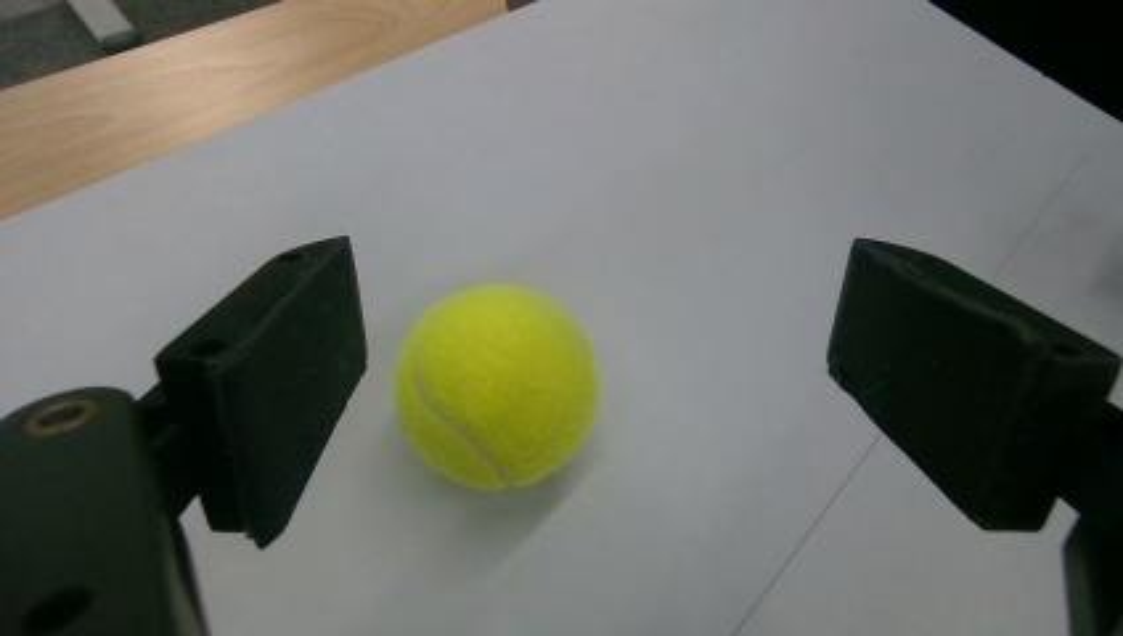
I'd like to know the width of the yellow tennis ball at 496,385. Measure in centimeters.
Answer: around 6.2 cm
Find the depth of the yellow tennis ball at 496,385. Measure in centimeters.
Answer: around 16.1 cm
